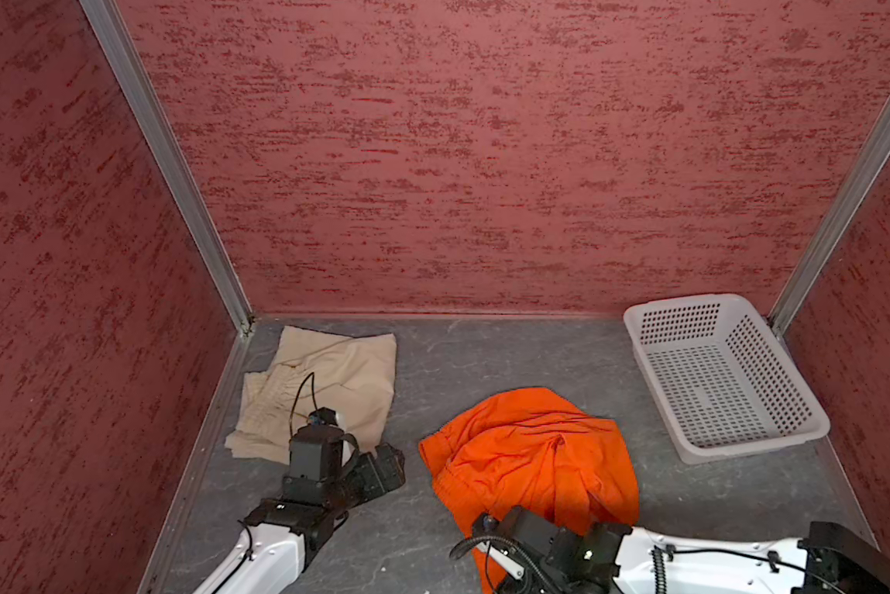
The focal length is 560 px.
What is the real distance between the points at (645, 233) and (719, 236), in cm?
14.8
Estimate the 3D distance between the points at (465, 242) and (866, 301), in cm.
74.3
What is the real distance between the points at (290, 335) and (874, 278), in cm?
111.9
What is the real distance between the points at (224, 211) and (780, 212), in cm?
106.2
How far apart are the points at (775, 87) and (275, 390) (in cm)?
100.2
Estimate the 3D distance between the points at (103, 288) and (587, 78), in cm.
79.6
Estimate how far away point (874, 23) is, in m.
0.824
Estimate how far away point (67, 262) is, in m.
0.754
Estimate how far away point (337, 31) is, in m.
0.822
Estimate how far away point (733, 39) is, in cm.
83.5
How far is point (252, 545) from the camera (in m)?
0.567
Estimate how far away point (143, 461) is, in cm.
91.5
